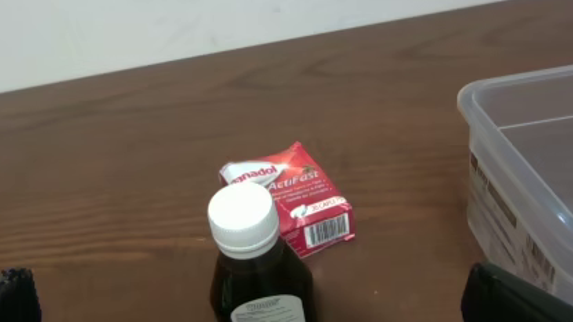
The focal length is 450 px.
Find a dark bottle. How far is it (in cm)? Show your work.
Position in the image: (261, 285)
Endpoints: (213, 282), (308, 269)
Size in pixels = sqrt((308 - 213)^2 + (282 - 269)^2) = 96 px
True size: about 4.8 cm
Depth = focal length * true size / size in pixels = 450 * 4.8 / 96 = 22.5 cm
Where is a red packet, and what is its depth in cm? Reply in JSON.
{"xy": [316, 224], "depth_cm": 29.2}
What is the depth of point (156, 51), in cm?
61.8
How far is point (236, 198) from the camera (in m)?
0.201
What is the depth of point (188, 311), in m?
0.287
